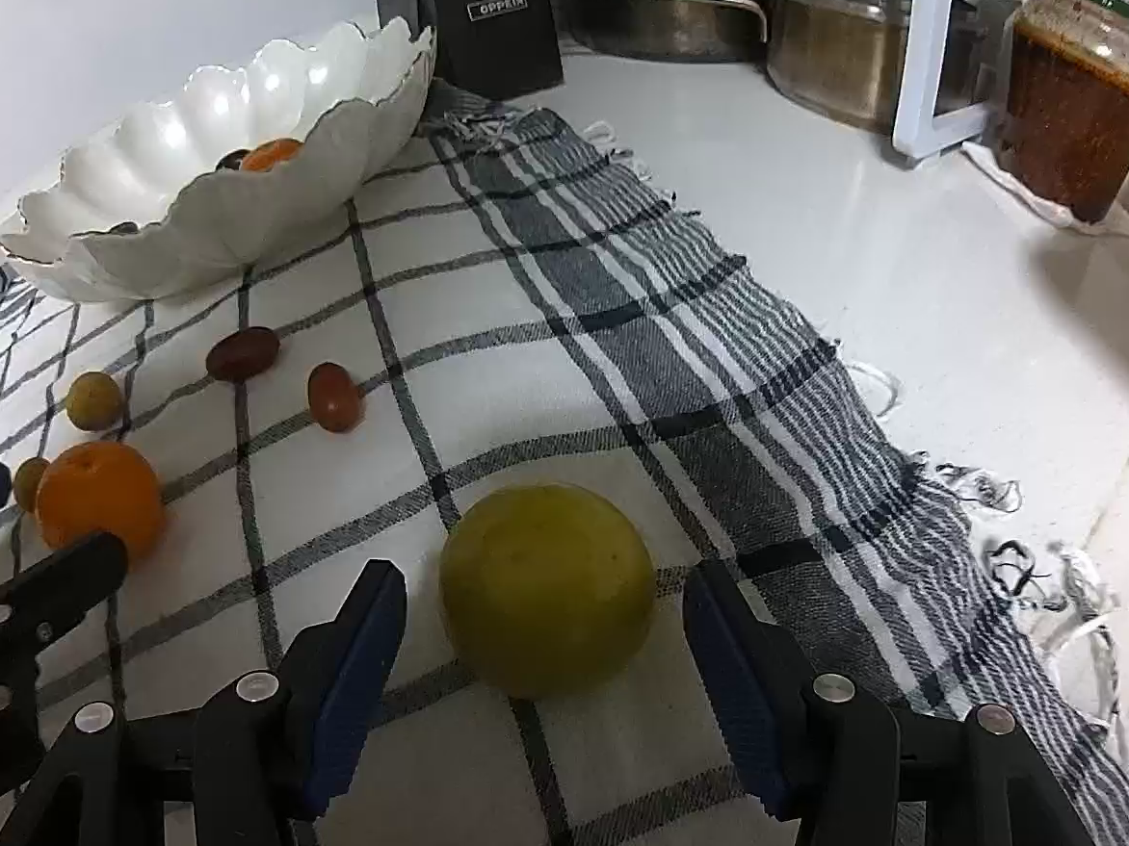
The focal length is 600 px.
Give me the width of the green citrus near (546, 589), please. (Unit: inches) Roughly 1.8 in.
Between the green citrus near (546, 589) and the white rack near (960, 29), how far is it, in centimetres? Around 36.0 cm, point to point.
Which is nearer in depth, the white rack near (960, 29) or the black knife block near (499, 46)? The white rack is closer to the camera.
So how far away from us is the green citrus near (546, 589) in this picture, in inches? 4.2 in, roughly.
